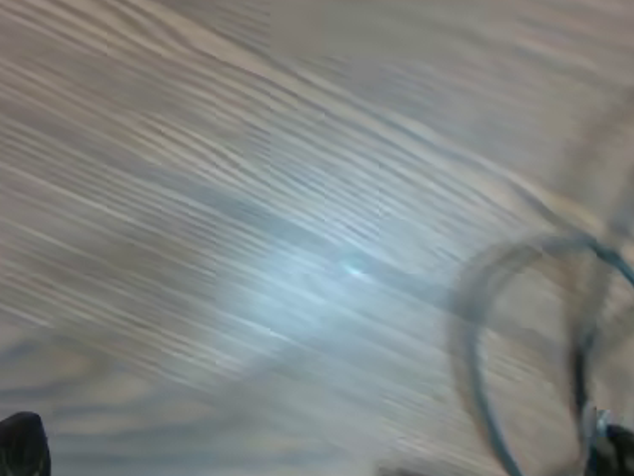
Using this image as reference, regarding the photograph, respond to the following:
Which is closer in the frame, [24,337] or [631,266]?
[24,337]

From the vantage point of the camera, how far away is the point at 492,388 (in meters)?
0.275

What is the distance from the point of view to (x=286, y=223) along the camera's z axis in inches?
10.39

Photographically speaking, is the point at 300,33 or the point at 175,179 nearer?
the point at 175,179

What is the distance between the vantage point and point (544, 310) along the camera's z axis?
285 mm

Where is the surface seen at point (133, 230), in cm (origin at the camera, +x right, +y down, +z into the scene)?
(-8.3, -0.3, 25.0)

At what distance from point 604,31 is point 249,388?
0.276 meters

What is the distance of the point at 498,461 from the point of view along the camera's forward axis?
27.1 cm

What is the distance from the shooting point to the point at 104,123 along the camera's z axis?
253 mm

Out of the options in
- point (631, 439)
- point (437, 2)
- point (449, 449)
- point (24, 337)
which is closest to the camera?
point (631, 439)

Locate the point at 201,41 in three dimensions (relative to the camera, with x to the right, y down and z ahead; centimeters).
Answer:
(-5.5, -9.4, 26.7)

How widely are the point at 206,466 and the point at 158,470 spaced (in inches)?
0.81

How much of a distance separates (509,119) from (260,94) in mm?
132

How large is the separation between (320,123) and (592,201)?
0.508 feet

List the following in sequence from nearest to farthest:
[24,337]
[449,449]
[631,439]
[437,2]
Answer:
[631,439], [24,337], [449,449], [437,2]

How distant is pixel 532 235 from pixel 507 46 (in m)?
0.103

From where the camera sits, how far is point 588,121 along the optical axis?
0.995ft

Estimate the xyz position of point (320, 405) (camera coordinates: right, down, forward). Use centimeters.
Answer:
(0.2, 7.9, 25.7)

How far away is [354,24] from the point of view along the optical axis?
0.928 ft

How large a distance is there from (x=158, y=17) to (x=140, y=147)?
63mm

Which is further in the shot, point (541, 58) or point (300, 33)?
point (541, 58)

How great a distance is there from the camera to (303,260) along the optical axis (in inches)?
10.38

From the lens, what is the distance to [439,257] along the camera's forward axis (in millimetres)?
277
